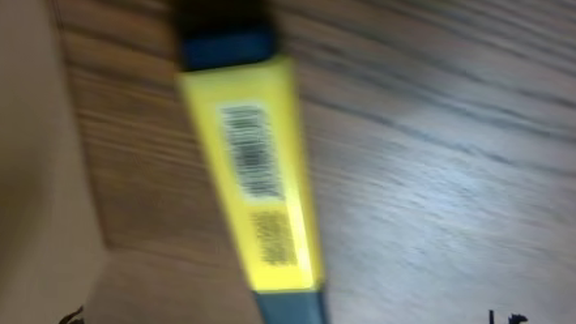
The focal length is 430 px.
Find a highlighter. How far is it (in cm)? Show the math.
Location: (254, 204)
Edges: (209, 166), (305, 151)
Size in the image = sqrt((305 - 209)^2 + (166 - 151)^2) = 97 px
True size ≈ 2.5 cm
Depth = focal length * true size / size in the image = 430 * 2.5 / 97 = 11.1 cm
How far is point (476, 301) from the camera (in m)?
0.163
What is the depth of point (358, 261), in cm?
15.2
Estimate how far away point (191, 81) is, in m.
0.096
